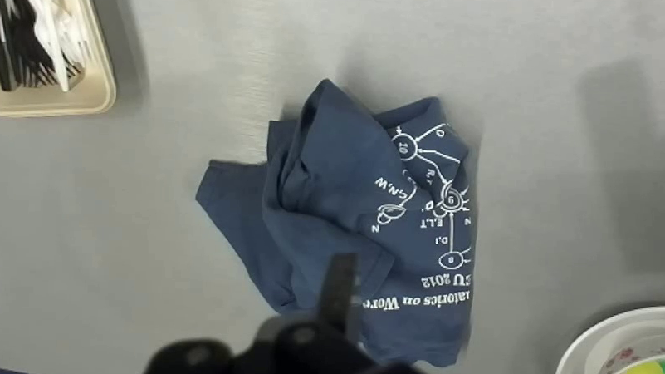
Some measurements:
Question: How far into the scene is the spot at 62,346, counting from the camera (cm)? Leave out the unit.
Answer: 85.9

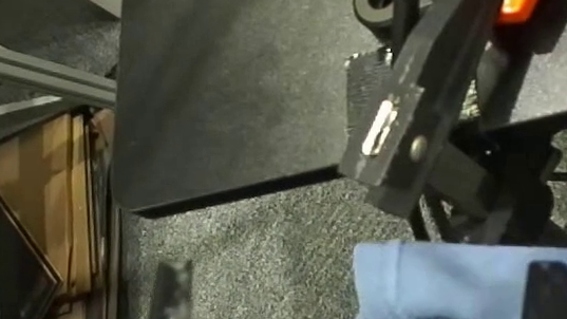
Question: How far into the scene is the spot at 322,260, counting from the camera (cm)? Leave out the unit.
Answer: 122.7

